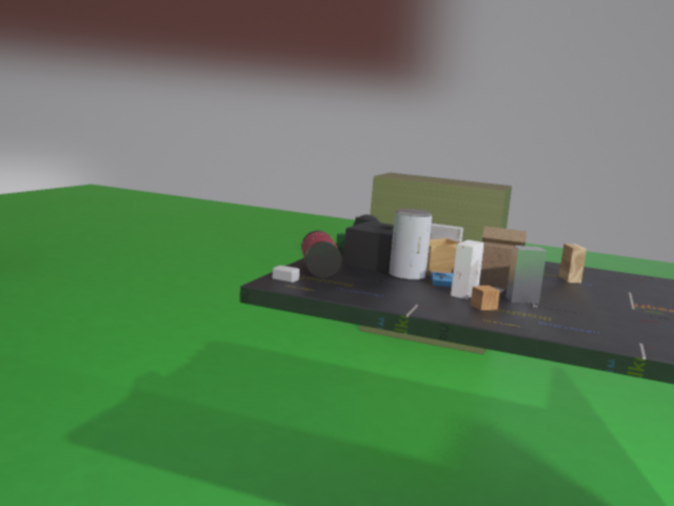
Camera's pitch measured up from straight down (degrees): 78 degrees
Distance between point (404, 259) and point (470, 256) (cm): 13.8 centimetres
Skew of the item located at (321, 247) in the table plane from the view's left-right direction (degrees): 83 degrees
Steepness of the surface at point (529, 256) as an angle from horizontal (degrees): 90 degrees
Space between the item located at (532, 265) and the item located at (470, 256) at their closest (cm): 4.8 centimetres
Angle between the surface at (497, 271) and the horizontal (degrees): 90 degrees
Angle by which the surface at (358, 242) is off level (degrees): 90 degrees
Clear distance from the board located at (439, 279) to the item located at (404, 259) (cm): 1.2 centimetres
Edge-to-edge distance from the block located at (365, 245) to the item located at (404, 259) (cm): 0.9 centimetres
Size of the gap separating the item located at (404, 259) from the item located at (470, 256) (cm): 8.0 centimetres
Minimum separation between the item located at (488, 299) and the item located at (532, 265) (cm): 5.0 centimetres
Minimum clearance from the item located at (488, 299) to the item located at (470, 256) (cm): 2.7 centimetres
